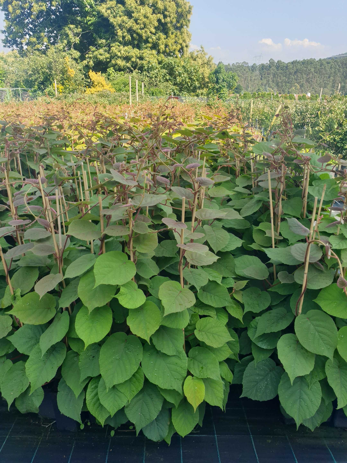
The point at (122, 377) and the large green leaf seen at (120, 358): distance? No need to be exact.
4 centimetres
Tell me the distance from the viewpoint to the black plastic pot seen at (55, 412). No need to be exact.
117 centimetres
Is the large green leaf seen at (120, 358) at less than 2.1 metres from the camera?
Yes
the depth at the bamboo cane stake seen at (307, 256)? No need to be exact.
108 centimetres
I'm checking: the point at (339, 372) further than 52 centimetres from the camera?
Yes
